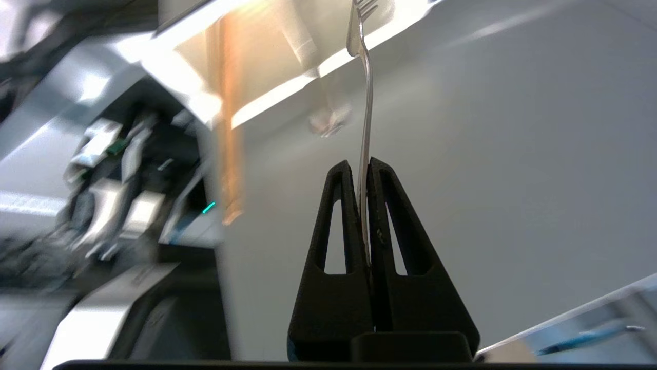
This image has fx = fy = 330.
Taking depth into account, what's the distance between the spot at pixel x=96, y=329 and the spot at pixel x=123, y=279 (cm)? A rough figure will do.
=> 5
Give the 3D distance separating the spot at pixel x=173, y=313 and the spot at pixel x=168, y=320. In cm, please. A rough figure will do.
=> 1
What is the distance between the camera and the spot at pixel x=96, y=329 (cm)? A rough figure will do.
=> 34
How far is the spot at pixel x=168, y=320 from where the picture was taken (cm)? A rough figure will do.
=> 37
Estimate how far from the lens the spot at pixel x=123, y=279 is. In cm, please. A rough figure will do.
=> 36
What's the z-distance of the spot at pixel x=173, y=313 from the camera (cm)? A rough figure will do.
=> 37
